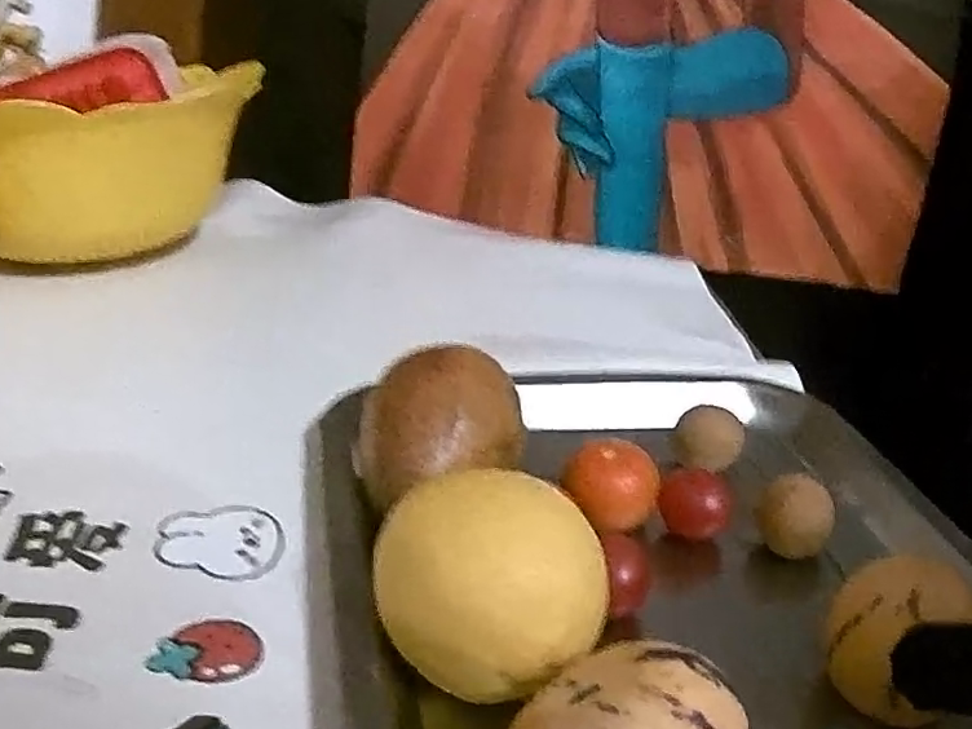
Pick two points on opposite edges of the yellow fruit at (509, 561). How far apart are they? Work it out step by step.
Real size ≈ 5.5 cm
Opposite edges: (395, 648), (578, 509)
Apparent size = √((578 − 395)² + (648 − 509)²) = 230 px
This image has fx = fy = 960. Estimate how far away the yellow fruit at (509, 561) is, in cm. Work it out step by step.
Distance = focal length × real size / apparent size = 960 × 5.5 / 230 = 23.0 cm
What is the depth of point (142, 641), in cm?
24.0
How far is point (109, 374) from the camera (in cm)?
37.8
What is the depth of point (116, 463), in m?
0.316
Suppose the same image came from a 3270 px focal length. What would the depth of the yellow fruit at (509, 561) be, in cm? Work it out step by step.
Distance = focal length × real size / apparent size = 3270 × 5.5 / 230 = 78.2 cm
